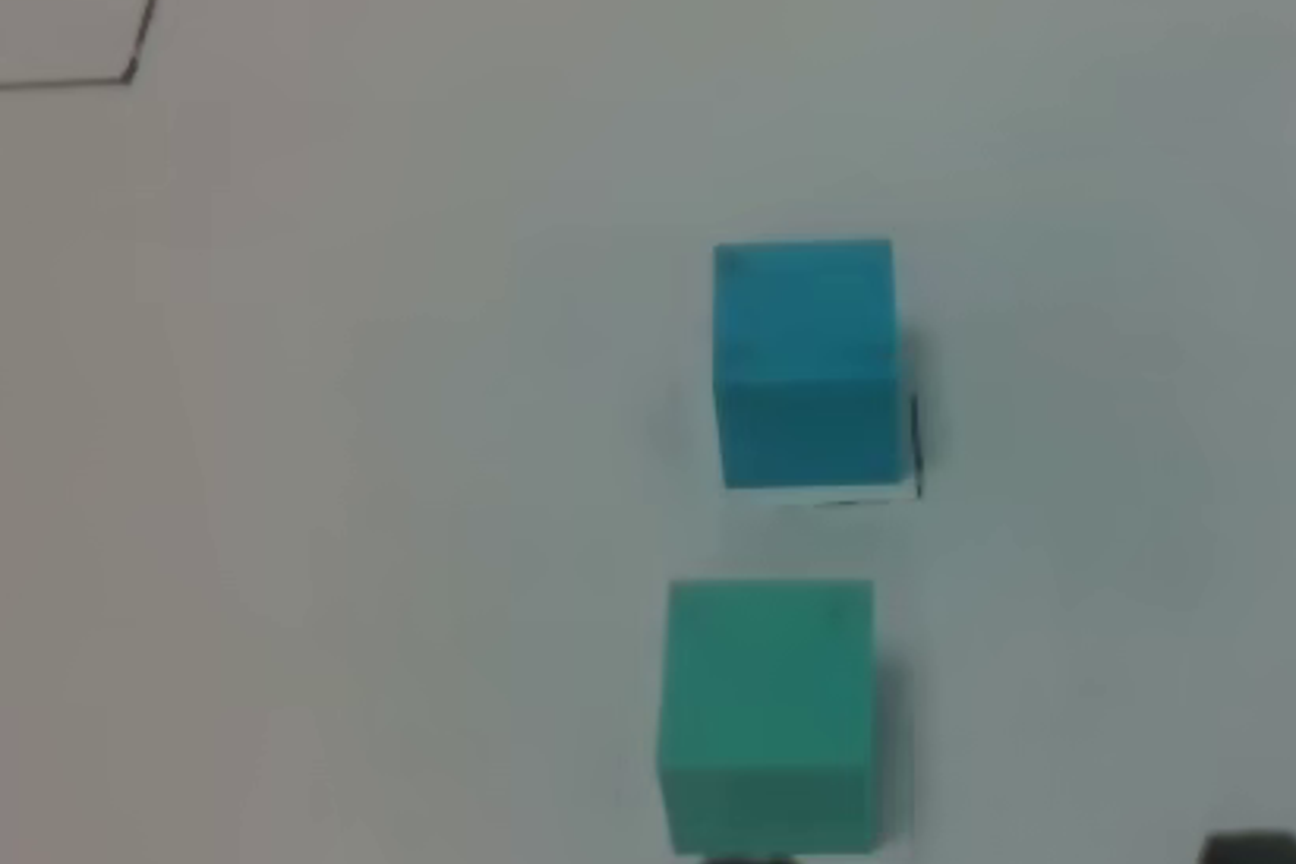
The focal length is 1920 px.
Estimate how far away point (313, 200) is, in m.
0.494
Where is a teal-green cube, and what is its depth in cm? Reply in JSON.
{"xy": [770, 736], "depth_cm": 35.9}
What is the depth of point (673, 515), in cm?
43.6
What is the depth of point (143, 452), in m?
0.443
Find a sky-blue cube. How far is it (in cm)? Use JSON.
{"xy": [805, 326], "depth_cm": 41.6}
